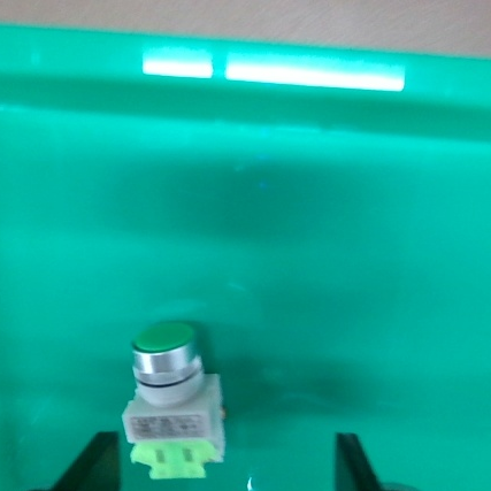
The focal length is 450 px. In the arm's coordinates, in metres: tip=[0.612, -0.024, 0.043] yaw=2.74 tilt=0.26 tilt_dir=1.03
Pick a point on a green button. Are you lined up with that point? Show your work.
Green button: pixel (171, 396)
Where the gripper would land: (237, 378)
Error right in the image ~ -0.025 m
Error up in the image ~ 0.008 m (as if seen from straight overhead; perspective puts the point's pixel below the landing spot)
Image right, in the arm's axes = (cos(yaw), sin(yaw)) = (cos(2.74), sin(2.74)) = (-0.920, 0.391)
Image up, in the arm's axes = (-sin(yaw), cos(yaw)) = (-0.391, -0.920)
Move = error right * image right + error up * image up = -0.025 * (-0.920, 0.391) + 0.008 * (-0.391, -0.920) = (0.020, -0.017) m
Target = tip + move = (0.612, -0.024) + (0.020, -0.017) = (0.632, -0.041) m
Distance to move = sqrt(0.020**2 + (-0.017)**2) = 0.026 m
Lined up (within 0.02 m)? 0.026 >= 0.02, so no
